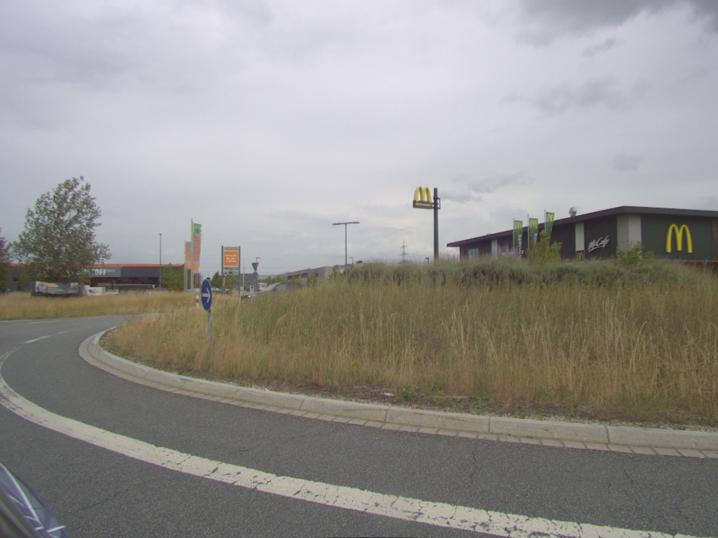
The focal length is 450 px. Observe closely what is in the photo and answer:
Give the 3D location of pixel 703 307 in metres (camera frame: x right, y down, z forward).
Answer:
(6.22, 0.68, 7.85)

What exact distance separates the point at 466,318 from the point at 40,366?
7639 millimetres

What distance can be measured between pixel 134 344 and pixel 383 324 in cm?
496

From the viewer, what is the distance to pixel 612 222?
47602 millimetres

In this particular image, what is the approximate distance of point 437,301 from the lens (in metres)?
10.8

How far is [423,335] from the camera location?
792 centimetres

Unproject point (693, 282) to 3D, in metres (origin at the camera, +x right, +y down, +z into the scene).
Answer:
(8.48, 0.32, 11.05)

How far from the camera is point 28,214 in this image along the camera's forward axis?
124ft

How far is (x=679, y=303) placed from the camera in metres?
9.23

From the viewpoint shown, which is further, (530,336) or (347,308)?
(347,308)

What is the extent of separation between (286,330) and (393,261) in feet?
19.6

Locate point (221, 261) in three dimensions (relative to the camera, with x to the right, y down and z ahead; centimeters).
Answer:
(-1796, -93, 5962)

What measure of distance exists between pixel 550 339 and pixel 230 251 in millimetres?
56679

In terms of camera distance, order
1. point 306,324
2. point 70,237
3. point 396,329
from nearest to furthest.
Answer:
point 396,329 < point 306,324 < point 70,237

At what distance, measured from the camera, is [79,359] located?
8.34 metres

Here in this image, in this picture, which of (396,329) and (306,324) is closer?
(396,329)

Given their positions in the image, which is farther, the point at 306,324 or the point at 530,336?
the point at 306,324

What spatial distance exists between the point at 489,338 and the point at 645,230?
48.0m

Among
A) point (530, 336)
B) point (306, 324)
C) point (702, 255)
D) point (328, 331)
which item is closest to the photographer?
point (530, 336)

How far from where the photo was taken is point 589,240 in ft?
166

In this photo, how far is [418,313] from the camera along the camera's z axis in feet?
30.1

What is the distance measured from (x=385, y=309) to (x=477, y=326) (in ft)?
8.64

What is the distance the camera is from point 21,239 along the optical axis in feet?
126
